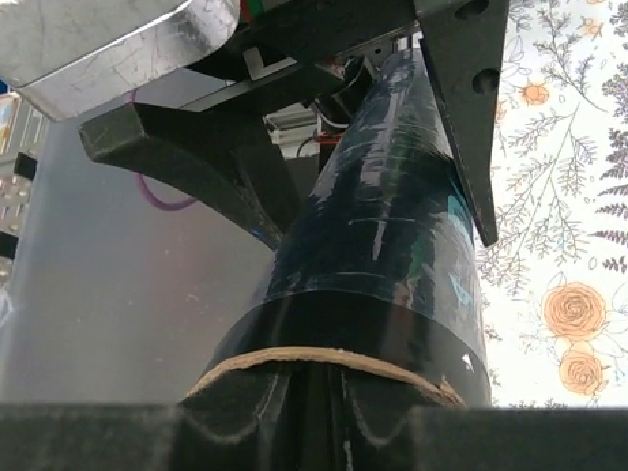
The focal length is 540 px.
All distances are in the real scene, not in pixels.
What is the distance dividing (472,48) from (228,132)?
0.089 metres

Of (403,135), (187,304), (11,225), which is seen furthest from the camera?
(11,225)

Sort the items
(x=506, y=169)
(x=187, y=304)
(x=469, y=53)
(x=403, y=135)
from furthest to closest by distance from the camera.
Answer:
1. (x=187, y=304)
2. (x=506, y=169)
3. (x=403, y=135)
4. (x=469, y=53)

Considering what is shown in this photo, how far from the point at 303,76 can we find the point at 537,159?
278 mm

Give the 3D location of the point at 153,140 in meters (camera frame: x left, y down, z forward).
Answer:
(0.043, -0.026, 0.145)

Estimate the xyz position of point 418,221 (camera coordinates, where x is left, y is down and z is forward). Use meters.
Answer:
(-0.028, -0.004, 0.144)

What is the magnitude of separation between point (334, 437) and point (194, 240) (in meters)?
0.466

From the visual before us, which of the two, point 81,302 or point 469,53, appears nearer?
point 469,53

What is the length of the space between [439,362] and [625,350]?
30.3 cm

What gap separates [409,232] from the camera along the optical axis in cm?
13.6

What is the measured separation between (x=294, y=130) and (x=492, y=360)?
0.282m

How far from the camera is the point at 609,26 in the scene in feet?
1.354

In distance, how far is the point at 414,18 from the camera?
0.159 metres

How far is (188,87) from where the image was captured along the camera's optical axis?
0.600 m

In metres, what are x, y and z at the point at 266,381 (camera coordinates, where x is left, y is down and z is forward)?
(0.008, 0.025, 0.089)

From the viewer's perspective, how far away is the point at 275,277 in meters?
0.128

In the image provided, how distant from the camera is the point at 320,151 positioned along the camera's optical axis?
49.5cm

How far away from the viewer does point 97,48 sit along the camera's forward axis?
0.085 meters

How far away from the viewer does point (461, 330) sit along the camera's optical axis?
11.3 cm

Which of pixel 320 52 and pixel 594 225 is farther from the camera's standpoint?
pixel 594 225

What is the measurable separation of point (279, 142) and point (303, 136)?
0.026 metres

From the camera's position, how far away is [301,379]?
9.3 centimetres
